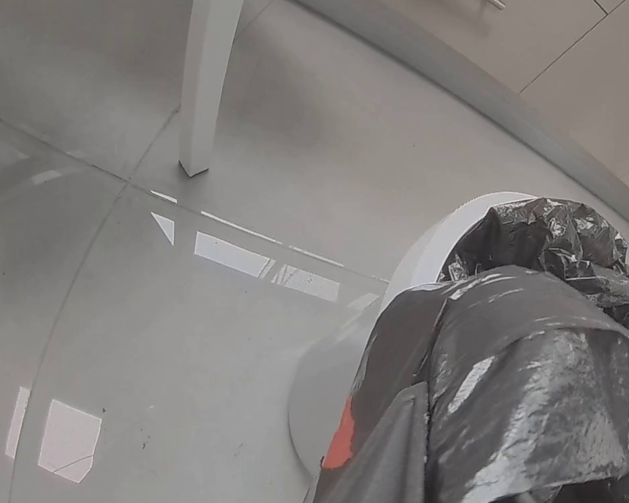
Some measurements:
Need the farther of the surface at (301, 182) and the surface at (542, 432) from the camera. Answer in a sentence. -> From the camera's viewpoint, the farther of the surface at (301, 182) and the surface at (542, 432) is the surface at (301, 182).
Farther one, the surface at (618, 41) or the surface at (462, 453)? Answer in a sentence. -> Between the surface at (618, 41) and the surface at (462, 453), the object deeper in the scene is the surface at (618, 41).
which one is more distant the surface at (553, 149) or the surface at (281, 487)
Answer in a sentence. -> Between the surface at (553, 149) and the surface at (281, 487), the greater distance from the camera belongs to the surface at (553, 149).
